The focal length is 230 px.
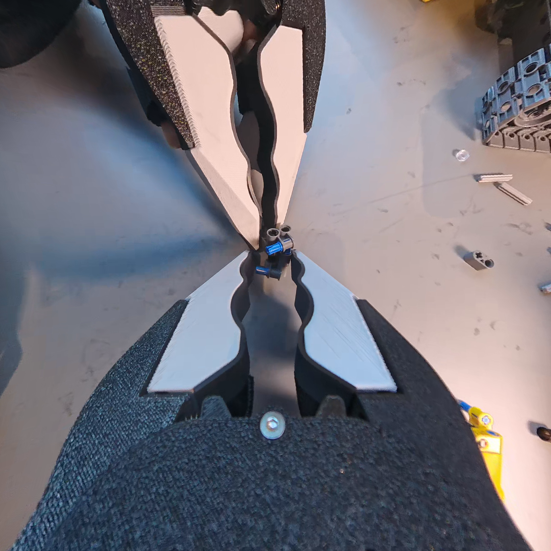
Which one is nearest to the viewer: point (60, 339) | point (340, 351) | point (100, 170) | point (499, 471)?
point (340, 351)

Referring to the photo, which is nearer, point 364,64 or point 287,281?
point 287,281

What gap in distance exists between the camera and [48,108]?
6.77 inches

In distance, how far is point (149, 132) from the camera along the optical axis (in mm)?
171

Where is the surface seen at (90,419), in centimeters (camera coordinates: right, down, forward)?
(-4.5, 3.5, 5.6)

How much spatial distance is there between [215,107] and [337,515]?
0.436 ft

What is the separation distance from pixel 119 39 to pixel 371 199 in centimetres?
15.3

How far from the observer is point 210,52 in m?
0.09

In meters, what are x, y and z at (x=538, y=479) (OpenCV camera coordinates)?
(0.154, 0.119, 0.135)

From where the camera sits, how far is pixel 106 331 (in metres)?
0.14

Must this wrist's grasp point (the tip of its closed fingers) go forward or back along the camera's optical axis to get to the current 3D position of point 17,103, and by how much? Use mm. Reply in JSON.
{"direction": "forward", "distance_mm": 19}

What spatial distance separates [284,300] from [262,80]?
11.5 centimetres

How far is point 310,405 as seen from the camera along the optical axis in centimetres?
13.8

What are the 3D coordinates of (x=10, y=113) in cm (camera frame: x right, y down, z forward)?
(-19.4, -11.9, 17.0)

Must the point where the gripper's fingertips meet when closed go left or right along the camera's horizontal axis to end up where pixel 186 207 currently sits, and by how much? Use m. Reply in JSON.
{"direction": "left", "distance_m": 0.062}

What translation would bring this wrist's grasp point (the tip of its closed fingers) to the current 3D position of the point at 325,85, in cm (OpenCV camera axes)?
(4.0, -13.7, 3.2)

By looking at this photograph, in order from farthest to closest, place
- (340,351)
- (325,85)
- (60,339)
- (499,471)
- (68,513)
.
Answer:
(325,85), (60,339), (499,471), (340,351), (68,513)

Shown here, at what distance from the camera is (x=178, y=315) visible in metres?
0.09

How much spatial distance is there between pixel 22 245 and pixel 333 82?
0.834ft

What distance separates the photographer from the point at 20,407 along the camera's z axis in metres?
0.13

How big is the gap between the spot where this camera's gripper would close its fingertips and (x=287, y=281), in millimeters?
20

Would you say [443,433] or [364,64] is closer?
[443,433]

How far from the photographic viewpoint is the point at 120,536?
0.04 m

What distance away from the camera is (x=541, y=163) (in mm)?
177

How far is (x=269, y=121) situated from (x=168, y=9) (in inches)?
2.05

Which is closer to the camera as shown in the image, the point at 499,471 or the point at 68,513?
the point at 68,513

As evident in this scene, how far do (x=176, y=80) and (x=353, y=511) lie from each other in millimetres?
136
